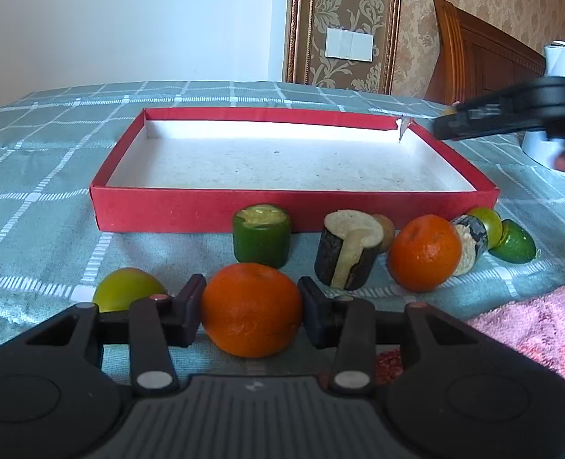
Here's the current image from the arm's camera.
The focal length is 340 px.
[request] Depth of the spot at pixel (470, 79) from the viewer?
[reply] 107.2 cm.
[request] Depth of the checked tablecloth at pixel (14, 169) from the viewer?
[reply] 25.8 cm.
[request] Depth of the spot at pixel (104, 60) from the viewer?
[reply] 71.2 cm.
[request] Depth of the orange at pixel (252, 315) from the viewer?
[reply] 11.8 cm.
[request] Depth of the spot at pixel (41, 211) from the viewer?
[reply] 20.9 cm.
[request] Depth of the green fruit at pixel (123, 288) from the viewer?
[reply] 12.6 cm.
